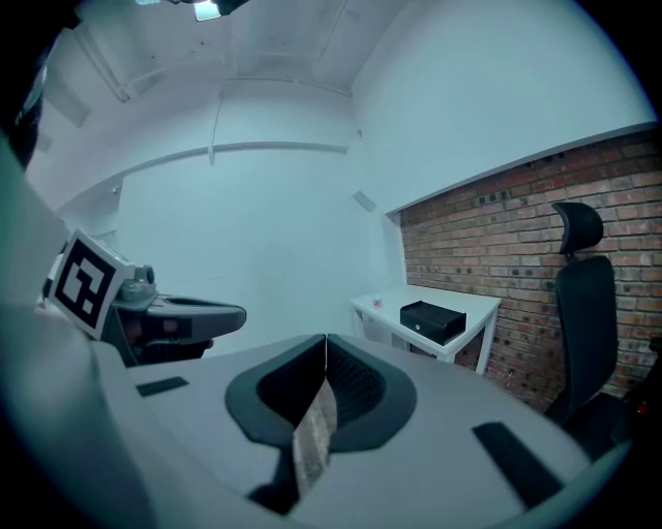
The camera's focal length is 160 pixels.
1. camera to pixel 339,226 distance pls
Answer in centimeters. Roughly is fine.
131 cm
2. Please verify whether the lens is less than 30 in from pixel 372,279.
no
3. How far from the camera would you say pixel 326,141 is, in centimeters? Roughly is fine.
122 cm
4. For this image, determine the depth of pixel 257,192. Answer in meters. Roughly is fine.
1.09 m
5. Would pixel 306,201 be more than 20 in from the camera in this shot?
yes
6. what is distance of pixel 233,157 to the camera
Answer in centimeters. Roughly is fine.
102 cm
